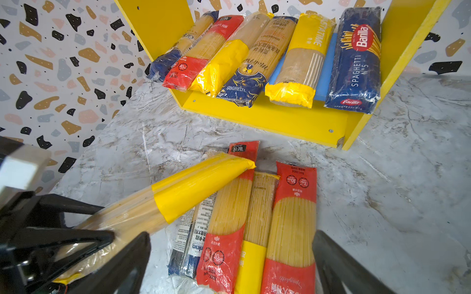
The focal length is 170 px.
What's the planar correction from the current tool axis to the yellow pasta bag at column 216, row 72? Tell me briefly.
Roughly 0.027 meters left and 0.061 meters up.
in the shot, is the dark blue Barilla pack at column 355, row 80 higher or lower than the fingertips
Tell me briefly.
In the shot, the dark blue Barilla pack at column 355, row 80 appears higher than the fingertips.
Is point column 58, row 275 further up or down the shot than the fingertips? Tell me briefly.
Point column 58, row 275 is further down in the shot.
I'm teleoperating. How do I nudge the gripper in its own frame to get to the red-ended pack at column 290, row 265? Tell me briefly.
0.100 meters right, 0.206 meters down and 0.100 meters forward, gripper frame.
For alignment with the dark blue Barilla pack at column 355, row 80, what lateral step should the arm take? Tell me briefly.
About 0.190 meters right, I think.
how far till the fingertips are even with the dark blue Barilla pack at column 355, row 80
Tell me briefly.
0.201 meters.
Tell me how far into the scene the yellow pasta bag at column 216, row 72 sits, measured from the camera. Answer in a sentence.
The depth is 0.341 meters.
